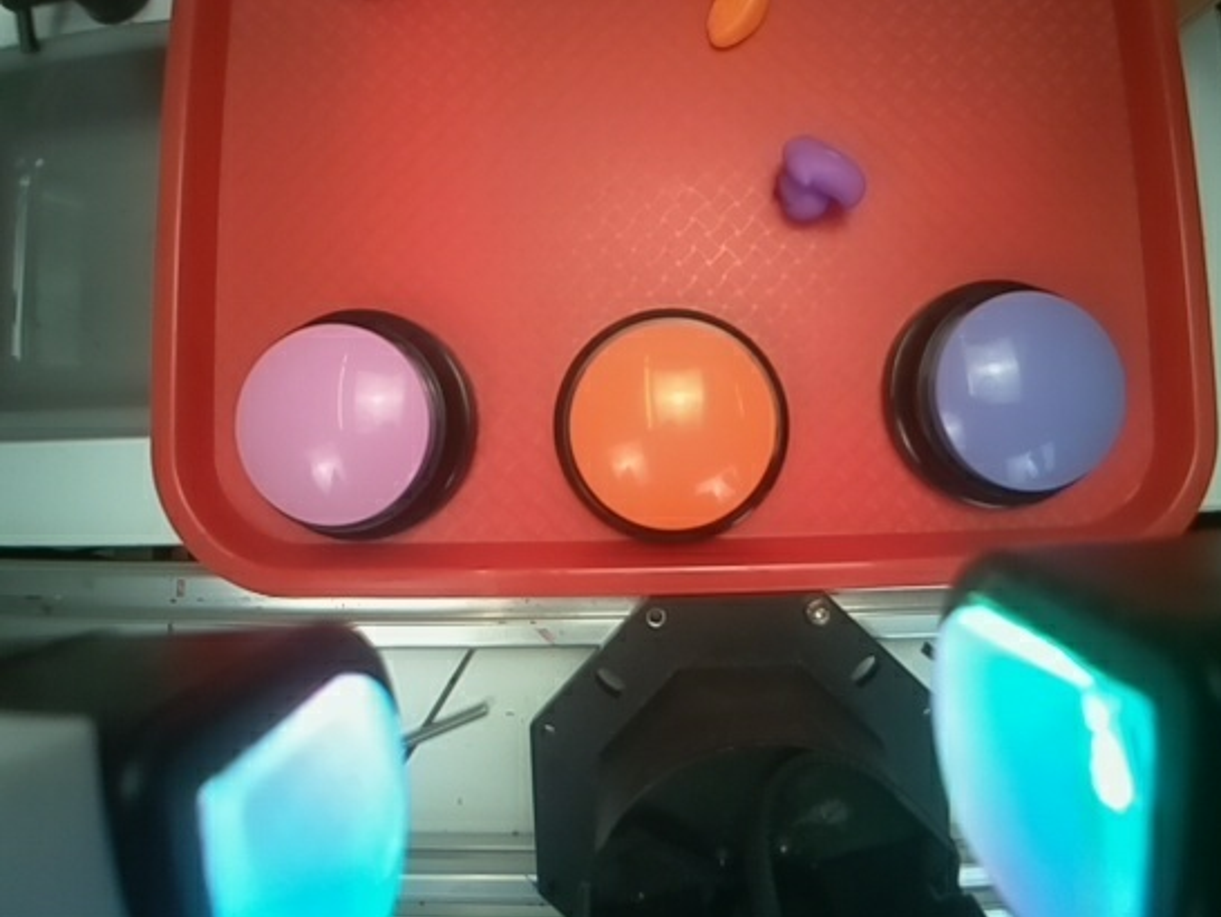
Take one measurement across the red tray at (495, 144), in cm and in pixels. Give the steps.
Real span ≈ 40.6 cm
Opposite edges: (162, 224), (1197, 224)
Apparent span = 1197 - 162 = 1035 px
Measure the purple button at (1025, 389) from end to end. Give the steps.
Real span ≈ 6.9 cm
Opposite edges: (978, 307), (1077, 477)
Apparent span = sqrt((1077 - 978)^2 + (477 - 307)^2) = 197 px
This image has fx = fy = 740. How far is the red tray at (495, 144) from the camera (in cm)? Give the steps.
Distance = focal length * real span / apparent span = 740 * 40.6 / 1035 = 29.0 cm
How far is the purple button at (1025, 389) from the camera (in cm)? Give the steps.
Distance = focal length * real span / apparent span = 740 * 6.9 / 197 = 25.9 cm
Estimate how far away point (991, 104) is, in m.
0.297
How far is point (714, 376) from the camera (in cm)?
25.4
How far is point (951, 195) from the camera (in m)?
0.294
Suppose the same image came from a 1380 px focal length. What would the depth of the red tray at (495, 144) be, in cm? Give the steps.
Distance = focal length * real span / apparent span = 1380 * 40.6 / 1035 = 54.1 cm
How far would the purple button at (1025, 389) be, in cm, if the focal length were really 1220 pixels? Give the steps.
Distance = focal length * real span / apparent span = 1220 * 6.9 / 197 = 42.7 cm
